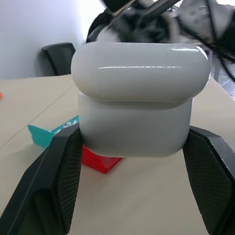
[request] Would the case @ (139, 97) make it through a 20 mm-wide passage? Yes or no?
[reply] no
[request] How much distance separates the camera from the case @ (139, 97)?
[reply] 7.4 cm
